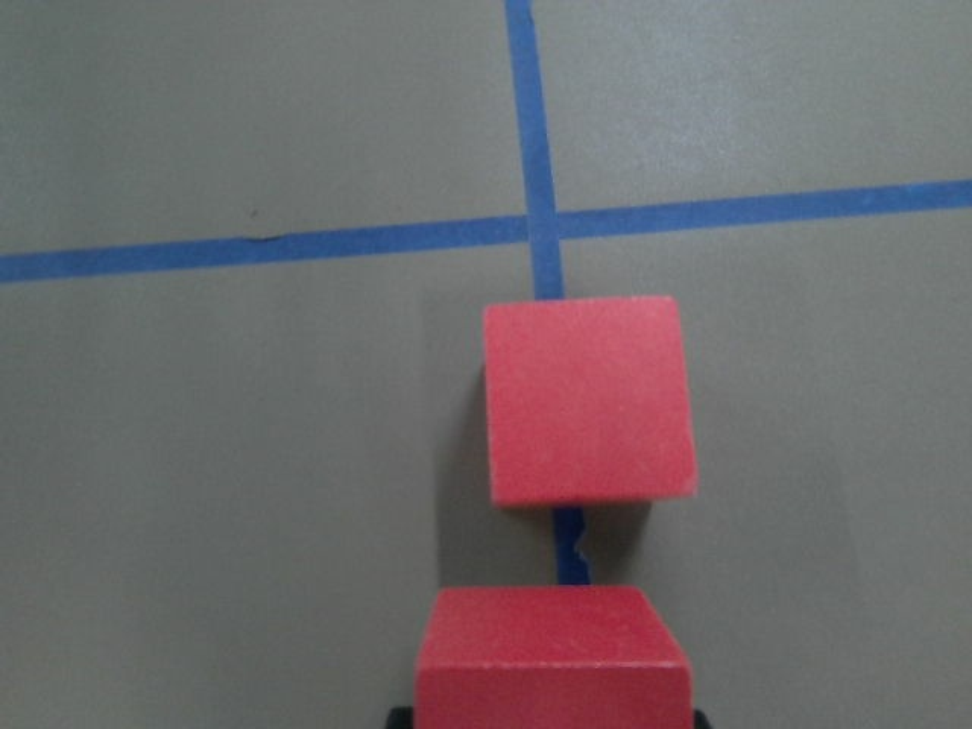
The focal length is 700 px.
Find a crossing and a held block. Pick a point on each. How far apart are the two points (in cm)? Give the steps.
Crossing: at (536, 230), depth ~ 23.8 cm
Held block: at (550, 658), depth ~ 13.4 cm
Gap in the image plane ~ 10.1 cm
Depth gap = 23.8 - 13.4 = 10.4 cm
Distance = sqrt(gap in the image plane**2 + depth gap**2) = sqrt(10.1**2 + 10.4**2) = 14.5 cm
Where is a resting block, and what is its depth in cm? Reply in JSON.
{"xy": [588, 400], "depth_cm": 17.4}
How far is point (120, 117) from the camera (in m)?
0.254
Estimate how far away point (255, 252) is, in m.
0.241
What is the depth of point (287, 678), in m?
0.211
